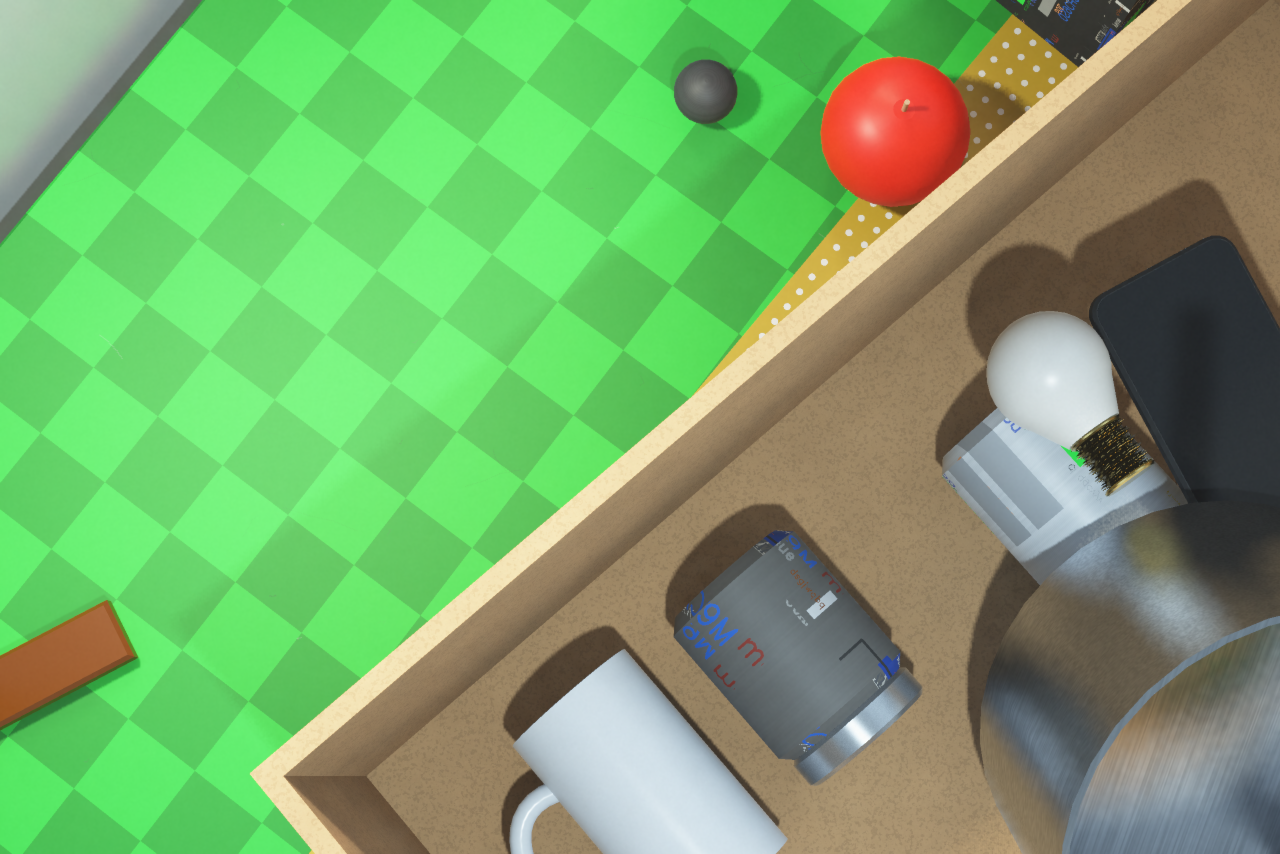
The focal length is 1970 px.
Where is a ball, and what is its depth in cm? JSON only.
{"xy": [705, 91], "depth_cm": 94.3}
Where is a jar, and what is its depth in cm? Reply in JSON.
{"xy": [797, 656], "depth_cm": 85.1}
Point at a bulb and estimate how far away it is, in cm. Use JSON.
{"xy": [1065, 393], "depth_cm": 82.0}
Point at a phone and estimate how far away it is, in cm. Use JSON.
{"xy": [1201, 369], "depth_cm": 85.8}
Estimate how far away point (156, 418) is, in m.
0.95
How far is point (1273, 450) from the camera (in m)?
0.86
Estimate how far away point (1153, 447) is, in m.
0.94
